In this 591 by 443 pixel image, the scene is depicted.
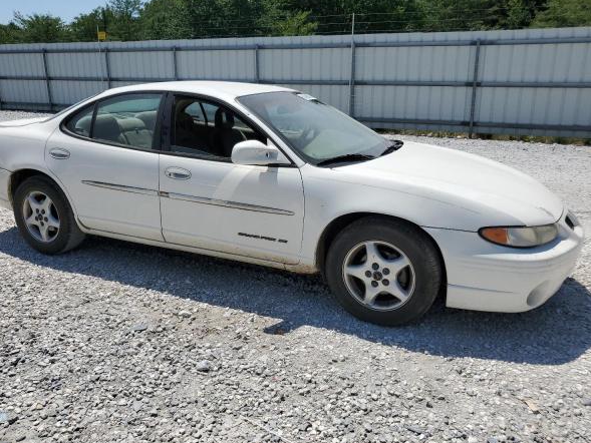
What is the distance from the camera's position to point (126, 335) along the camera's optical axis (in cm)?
339

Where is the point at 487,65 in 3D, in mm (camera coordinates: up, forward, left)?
(3506, 11960, -4305)

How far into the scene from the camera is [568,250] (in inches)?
128

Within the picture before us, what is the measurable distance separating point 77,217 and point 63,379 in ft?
6.02

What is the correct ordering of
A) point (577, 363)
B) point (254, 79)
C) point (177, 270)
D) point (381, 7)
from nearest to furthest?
1. point (577, 363)
2. point (177, 270)
3. point (254, 79)
4. point (381, 7)

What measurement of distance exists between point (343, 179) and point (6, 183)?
3178 millimetres

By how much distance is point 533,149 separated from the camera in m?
10.7

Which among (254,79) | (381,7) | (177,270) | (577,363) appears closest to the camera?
(577,363)

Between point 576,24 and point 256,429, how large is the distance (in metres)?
32.4

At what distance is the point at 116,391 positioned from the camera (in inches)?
111

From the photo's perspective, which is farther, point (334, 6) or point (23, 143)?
point (334, 6)

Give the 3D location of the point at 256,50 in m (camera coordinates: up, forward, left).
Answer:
(4.63, 14.30, 1.06)

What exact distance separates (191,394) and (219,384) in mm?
166

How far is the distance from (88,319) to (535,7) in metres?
37.7

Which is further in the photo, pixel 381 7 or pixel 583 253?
pixel 381 7

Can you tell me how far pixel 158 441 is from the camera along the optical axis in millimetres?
2456

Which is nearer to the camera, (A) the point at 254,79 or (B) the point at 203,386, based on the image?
(B) the point at 203,386

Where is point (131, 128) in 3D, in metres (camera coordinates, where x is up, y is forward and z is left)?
(0.74, 4.21, 1.30)

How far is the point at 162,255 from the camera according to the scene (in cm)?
476

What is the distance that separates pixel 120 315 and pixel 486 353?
2.40 meters

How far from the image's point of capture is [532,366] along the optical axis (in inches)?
120

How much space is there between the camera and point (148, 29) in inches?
1563

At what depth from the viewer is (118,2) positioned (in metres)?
43.5
